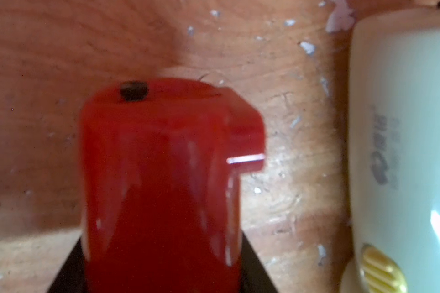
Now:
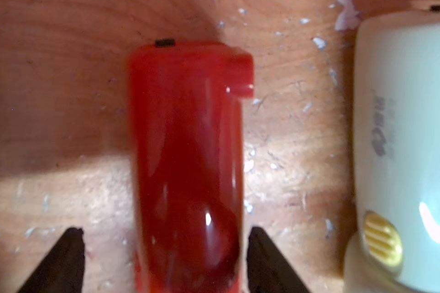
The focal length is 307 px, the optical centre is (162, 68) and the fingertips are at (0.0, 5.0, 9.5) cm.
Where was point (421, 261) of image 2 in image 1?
out of view
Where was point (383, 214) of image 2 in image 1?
[384, 251]
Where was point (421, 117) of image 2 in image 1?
[433, 141]
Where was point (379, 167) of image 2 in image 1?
[380, 197]
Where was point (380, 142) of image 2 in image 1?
[381, 168]
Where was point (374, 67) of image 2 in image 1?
[373, 79]
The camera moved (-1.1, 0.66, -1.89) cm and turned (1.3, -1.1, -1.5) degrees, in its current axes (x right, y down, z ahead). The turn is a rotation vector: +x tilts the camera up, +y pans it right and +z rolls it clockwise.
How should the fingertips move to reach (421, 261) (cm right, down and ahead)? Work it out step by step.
In image 1: out of view, so can't triangulate
Estimated depth ≈ 10.6 cm
Right of the camera ≈ 9.0 cm
Down from the camera ≈ 6.3 cm
From the fingertips = (right, down, depth) − fingertips = (9.0, 6.3, 10.6) − (0.0, 5.0, 9.5) = (9.0, 1.3, 1.1) cm
Between the fingers? no
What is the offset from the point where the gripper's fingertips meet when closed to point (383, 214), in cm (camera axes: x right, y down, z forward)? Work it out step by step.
In image 1: (384, 251)
Lens distortion: small
With the camera's turn undone = (384, 251) rotated by (-1.3, 1.1, 1.5) degrees = (391, 269)
Parallax in y = 269 − 214 = 55 px
Pixels from centre = 269 − 68 = 201 px
Depth = (focal length × move down − pixels from centre × move ahead) ÷ parallax = (307 × 0.66 − 201 × (-1.89)) ÷ 55 = (202.62 − (-379.89)) ÷ 55 = 582.51 ÷ 55 = 10.6 cm
Right of the camera ≈ 7.6 cm
Down from the camera ≈ 4.7 cm
From the fingertips = (right, down, depth) − fingertips = (7.6, 4.7, 10.6) − (0.0, 5.0, 9.5) = (7.6, -0.3, 1.1) cm
Between the fingers? no
